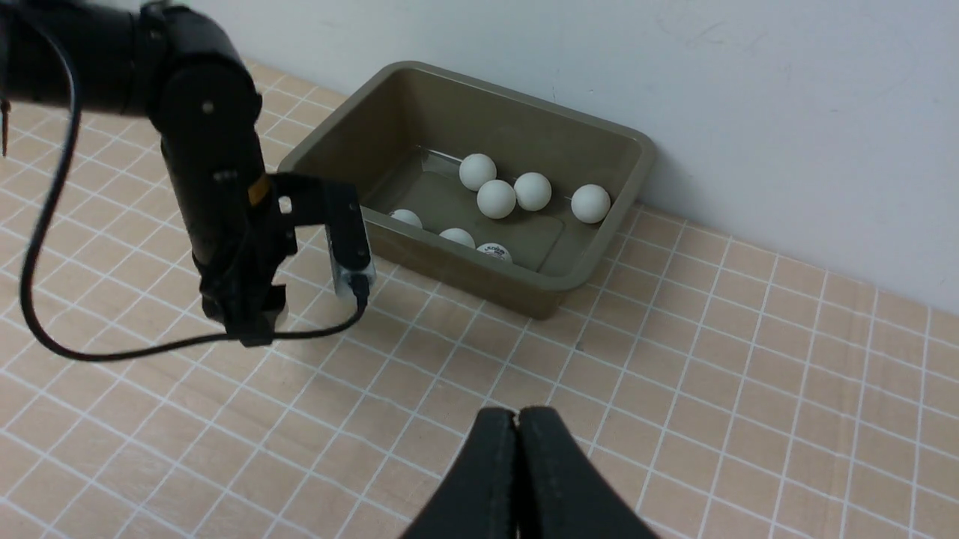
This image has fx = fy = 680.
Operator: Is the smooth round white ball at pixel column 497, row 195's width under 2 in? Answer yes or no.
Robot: Yes.
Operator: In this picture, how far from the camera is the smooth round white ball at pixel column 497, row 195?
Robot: 69.1 cm or so.
